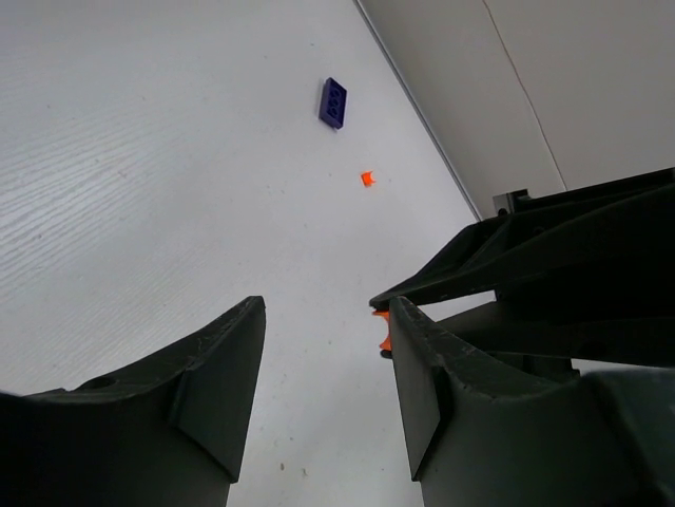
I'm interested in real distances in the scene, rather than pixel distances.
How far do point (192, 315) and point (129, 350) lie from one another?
0.056 meters

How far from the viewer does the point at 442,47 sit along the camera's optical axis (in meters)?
0.705

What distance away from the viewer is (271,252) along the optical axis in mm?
417

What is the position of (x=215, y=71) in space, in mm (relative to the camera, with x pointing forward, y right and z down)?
(421, -128, -193)

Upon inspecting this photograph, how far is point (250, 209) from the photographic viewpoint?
41.1 cm

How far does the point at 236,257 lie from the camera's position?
0.387 meters

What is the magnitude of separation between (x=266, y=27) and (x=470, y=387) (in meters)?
0.531

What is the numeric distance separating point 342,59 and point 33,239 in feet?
1.525

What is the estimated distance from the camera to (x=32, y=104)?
0.296m

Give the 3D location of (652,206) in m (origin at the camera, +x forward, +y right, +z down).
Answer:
(0.138, 0.105, -0.018)

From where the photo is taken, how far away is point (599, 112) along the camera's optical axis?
0.659 m

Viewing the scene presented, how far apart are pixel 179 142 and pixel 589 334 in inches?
13.83

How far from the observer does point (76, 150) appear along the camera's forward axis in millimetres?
309

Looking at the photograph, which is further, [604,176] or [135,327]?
[604,176]

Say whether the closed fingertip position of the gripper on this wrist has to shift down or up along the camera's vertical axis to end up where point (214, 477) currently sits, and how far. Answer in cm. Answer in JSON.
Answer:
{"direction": "down", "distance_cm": 3.3}

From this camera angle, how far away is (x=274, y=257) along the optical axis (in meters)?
0.418

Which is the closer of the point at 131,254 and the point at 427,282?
the point at 427,282

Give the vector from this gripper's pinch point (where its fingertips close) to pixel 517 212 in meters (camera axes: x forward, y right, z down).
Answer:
(0.042, 0.088, -0.038)

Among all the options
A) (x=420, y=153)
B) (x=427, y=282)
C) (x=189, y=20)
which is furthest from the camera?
(x=420, y=153)

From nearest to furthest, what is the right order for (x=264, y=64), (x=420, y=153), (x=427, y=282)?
(x=427, y=282) → (x=264, y=64) → (x=420, y=153)

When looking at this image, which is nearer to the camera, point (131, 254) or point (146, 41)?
point (131, 254)

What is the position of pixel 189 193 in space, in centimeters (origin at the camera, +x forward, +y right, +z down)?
(36.7, -13.5, -5.8)

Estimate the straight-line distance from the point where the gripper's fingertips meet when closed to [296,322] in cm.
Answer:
27.5

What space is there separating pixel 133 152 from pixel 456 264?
287mm

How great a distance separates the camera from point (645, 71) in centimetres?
60.2

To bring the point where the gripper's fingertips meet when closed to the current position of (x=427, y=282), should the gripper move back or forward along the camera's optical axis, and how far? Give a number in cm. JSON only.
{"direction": "forward", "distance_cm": 2.2}

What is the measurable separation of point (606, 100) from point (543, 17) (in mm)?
164
